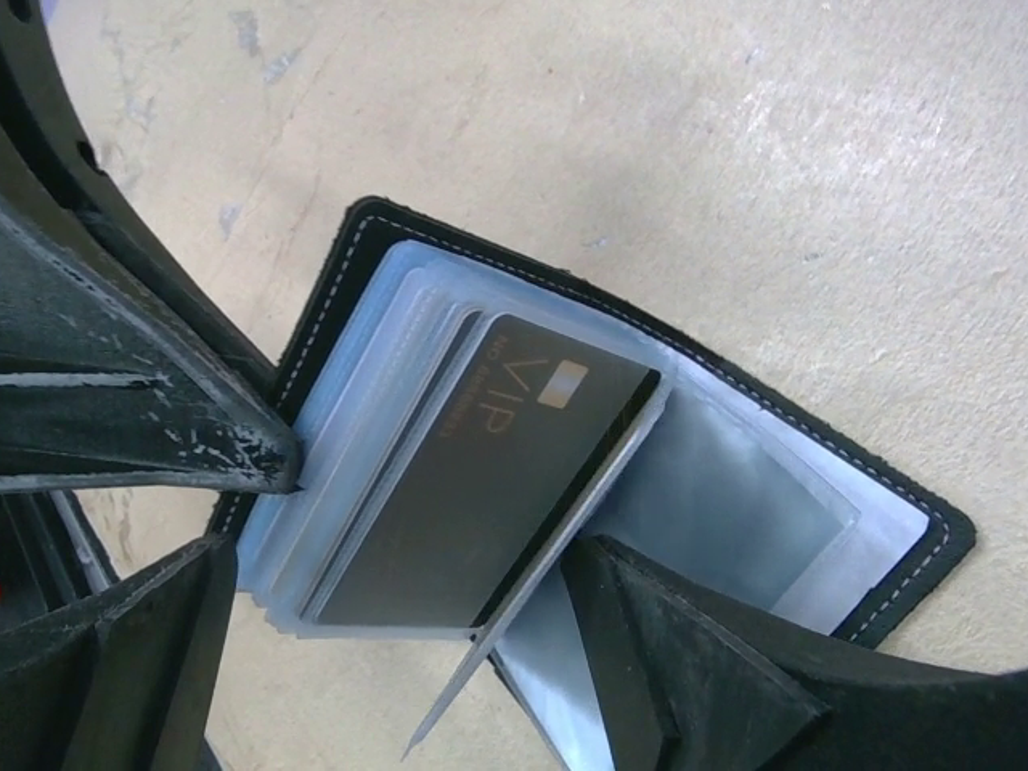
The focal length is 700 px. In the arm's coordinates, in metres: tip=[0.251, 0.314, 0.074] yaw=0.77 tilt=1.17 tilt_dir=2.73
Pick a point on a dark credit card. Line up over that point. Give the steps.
Dark credit card: at (548, 394)
Where the gripper would land: (445, 566)
Error right in the picture ≈ 0.031 m
Error up in the picture ≈ 0.033 m
Picture right, in the arm's axes = (cos(yaw), sin(yaw)) = (cos(0.77), sin(0.77)) = (0.718, 0.696)
Picture up, in the arm's axes = (-sin(yaw), cos(yaw)) = (-0.696, 0.718)
Move = error right × picture right + error up × picture up = 0.031 × (0.718, 0.696) + 0.033 × (-0.696, 0.718) = (-0.001, 0.045) m
New position = tip + move = (0.251, 0.314) + (-0.001, 0.045) = (0.250, 0.359) m
Length of the move = √((-0.001)² + 0.045²) = 0.045 m
Lined up before the move (within 0.02 m)? 0.045 ≥ 0.02, so no
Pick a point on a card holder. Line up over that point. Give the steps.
Card holder: at (733, 434)
Where the gripper would land: (445, 566)
Error right in the picture ≈ 0.055 m
Error up in the picture ≈ 0.028 m
Picture right, in the arm's axes = (cos(yaw), sin(yaw)) = (cos(0.77), sin(0.77)) = (0.718, 0.696)
Picture up, in the arm's axes = (-sin(yaw), cos(yaw)) = (-0.696, 0.718)
Move = error right × picture right + error up × picture up = 0.055 × (0.718, 0.696) + 0.028 × (-0.696, 0.718) = (0.020, 0.058) m
New position = tip + move = (0.251, 0.314) + (0.020, 0.058) = (0.271, 0.372) m
Length of the move = √(0.020² + 0.058²) = 0.061 m
Lined up before the move (within 0.02 m)? 0.061 ≥ 0.02, so no
